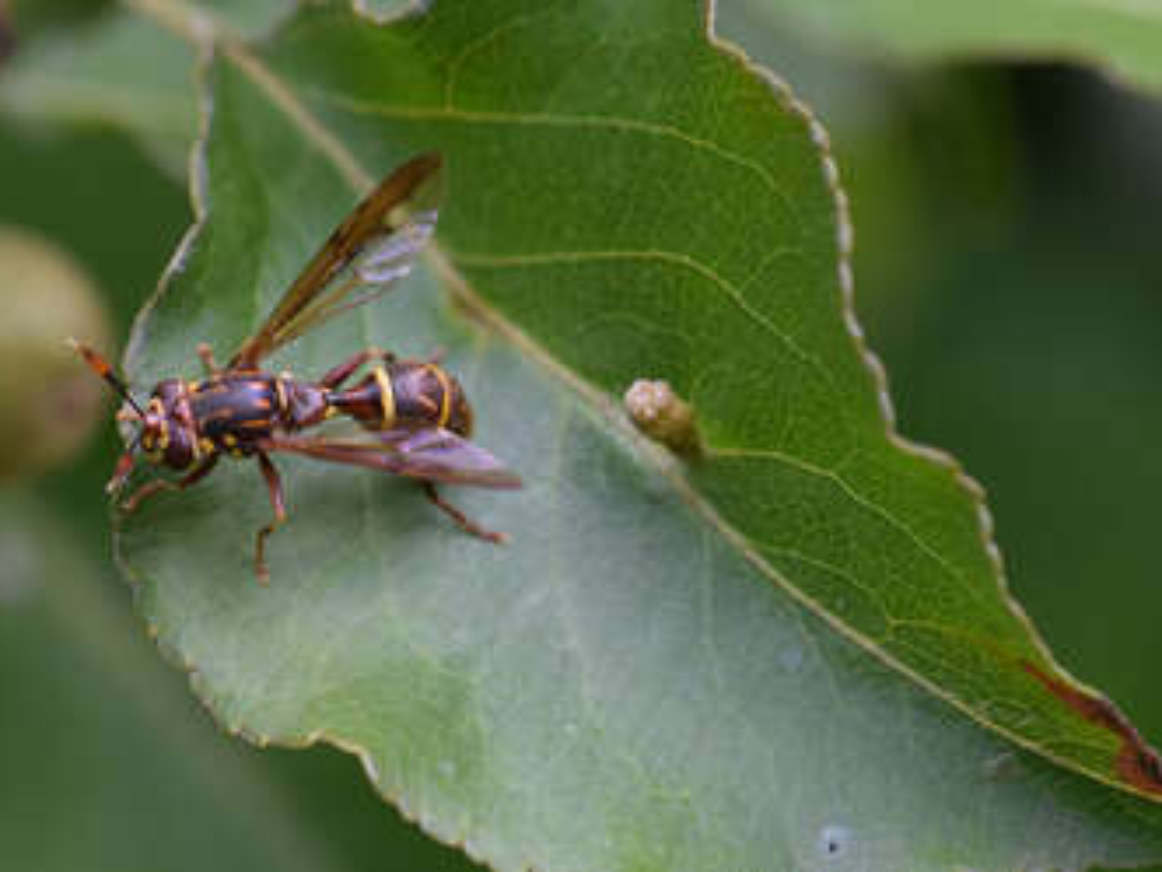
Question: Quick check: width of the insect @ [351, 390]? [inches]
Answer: 0.6 inches

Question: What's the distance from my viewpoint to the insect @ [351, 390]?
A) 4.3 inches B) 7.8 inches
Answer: A

